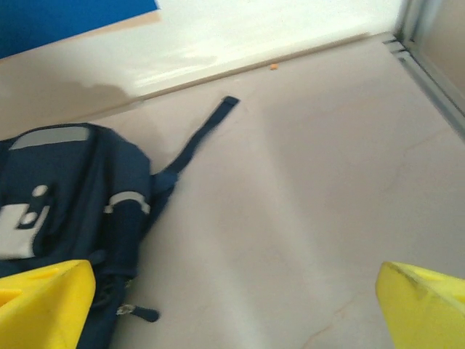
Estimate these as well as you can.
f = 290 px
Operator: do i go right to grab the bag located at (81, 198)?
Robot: no
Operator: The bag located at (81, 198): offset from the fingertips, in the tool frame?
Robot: left: 6.8 in, then down: 3.8 in, then forward: 8.1 in
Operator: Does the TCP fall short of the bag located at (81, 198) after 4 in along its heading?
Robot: yes
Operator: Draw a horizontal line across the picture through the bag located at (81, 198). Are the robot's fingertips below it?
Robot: yes
